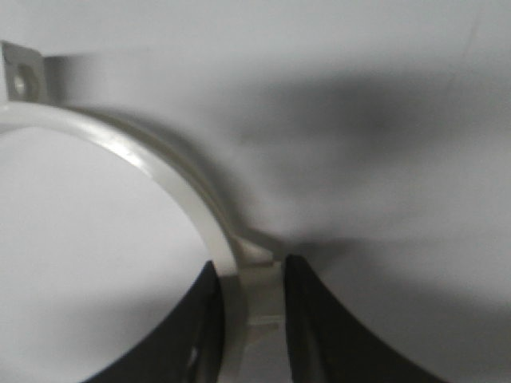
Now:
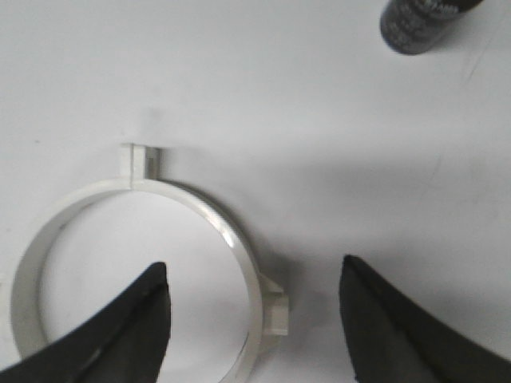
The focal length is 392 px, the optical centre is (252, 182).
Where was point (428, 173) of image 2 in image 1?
[454, 48]
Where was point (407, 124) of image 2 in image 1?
out of view
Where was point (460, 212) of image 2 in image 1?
[505, 105]
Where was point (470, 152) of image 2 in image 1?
out of view
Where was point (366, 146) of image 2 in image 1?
[355, 14]
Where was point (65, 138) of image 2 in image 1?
out of view
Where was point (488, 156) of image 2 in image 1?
out of view
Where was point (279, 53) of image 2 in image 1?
out of view
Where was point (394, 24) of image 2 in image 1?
out of view
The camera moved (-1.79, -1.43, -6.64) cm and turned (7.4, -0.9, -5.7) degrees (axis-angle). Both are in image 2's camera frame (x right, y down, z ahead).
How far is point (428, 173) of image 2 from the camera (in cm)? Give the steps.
Same point in image 1: (454, 48)
Lens distortion: small
With the camera's turn undone = (454, 48) rotated by (-7.4, 0.9, 5.7) degrees = (465, 122)
Parallax in y = 122 - 173 = -51 px
Pixels from centre = 122 - 182 = -60 px
Depth = (focal length · move down - pixels from centre · move ahead) / parallax = (392 · (-1.43) - (-60) · (-6.64)) / (-51) = (-560.56 - 398.4) / (-51) = -958.96 / (-51) = 18.8 cm
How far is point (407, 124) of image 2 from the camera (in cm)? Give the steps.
Same point in image 1: out of view, so can't triangulate
Depth by eye ≈ 19.1 cm
